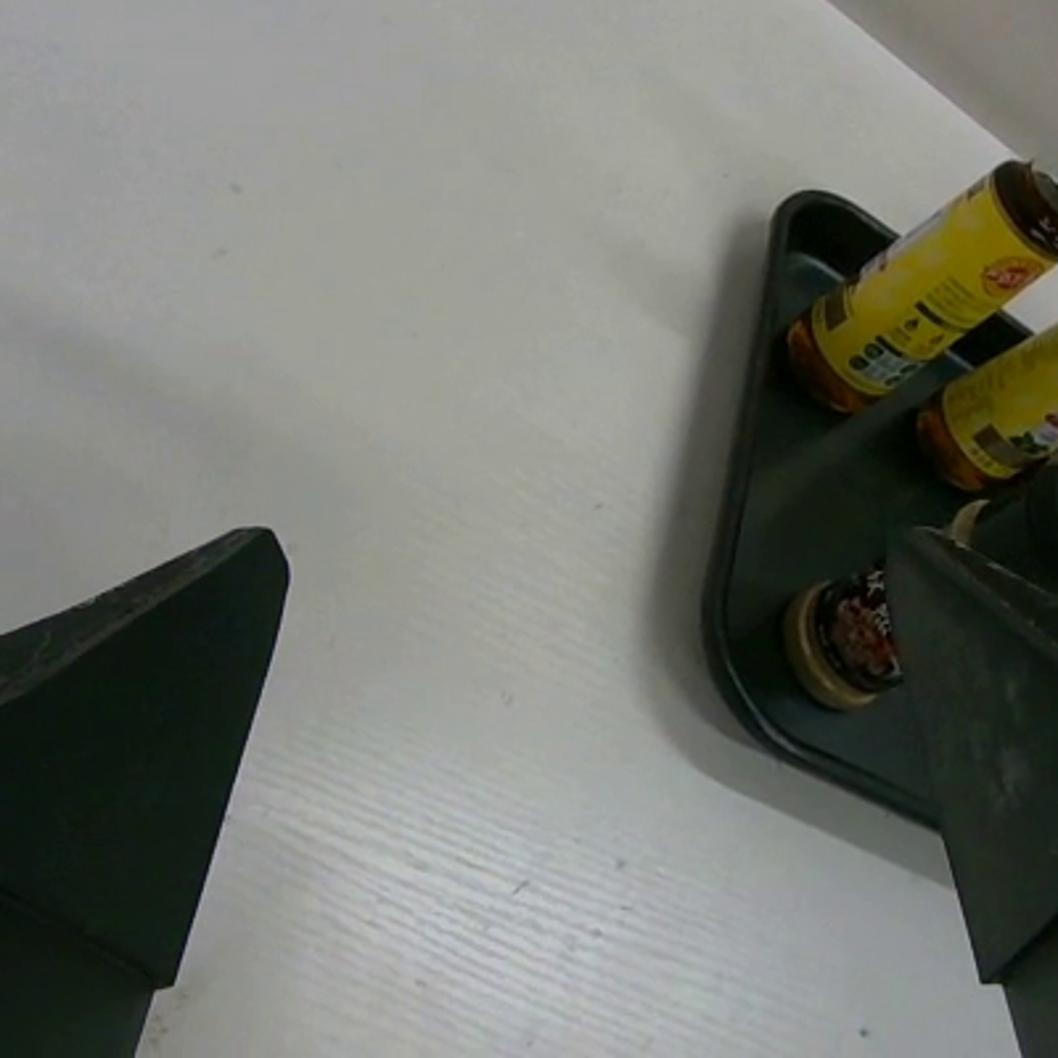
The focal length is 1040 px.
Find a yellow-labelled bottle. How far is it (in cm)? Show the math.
Pixel: (958, 265)
Opposite edges: (958, 197), (1025, 285)
Span in pixels = √((1025 − 958)² + (285 − 197)²) = 111 px
True span ≈ 3.6 cm
Depth = focal length × true span / span in pixels = 1040 × 3.6 / 111 = 33.7 cm
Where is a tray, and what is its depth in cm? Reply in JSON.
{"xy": [823, 488], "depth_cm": 37.4}
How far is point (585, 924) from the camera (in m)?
0.253
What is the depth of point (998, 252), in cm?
32.5
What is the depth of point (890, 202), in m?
0.491
